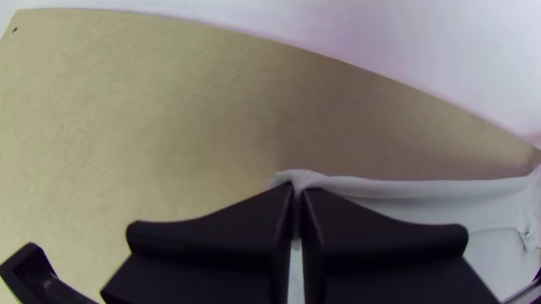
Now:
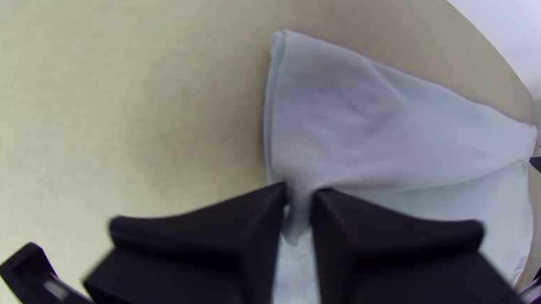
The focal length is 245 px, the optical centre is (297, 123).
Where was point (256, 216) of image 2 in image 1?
on the gripper
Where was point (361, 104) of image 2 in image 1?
out of view
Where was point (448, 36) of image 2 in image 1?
[473, 172]
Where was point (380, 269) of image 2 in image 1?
on the gripper
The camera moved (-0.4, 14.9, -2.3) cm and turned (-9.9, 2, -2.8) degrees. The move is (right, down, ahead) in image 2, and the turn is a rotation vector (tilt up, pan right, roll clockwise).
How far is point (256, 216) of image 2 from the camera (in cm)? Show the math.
Match in image 1: it moves with the camera, so can't triangulate
Depth ≈ 6.1 cm
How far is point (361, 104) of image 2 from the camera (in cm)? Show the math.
Match in image 1: out of view, so can't triangulate
Depth ≈ 16.7 cm
